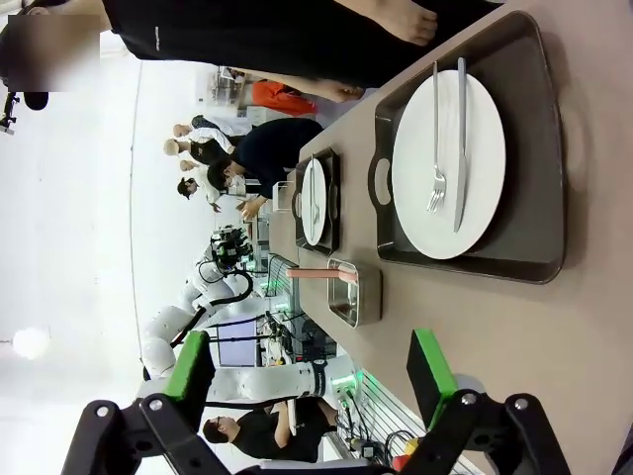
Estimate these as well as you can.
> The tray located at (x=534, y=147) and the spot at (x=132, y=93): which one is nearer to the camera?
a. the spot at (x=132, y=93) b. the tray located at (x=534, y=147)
b.
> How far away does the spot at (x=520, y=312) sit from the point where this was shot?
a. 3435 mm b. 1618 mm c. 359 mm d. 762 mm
c.
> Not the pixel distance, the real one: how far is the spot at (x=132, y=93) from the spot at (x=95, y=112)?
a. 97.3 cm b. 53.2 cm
b.
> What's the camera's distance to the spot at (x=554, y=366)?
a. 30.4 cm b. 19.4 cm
a.
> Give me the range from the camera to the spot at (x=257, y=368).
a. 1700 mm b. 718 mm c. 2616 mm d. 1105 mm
d.
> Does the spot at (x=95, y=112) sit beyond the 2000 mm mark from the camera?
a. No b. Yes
b.
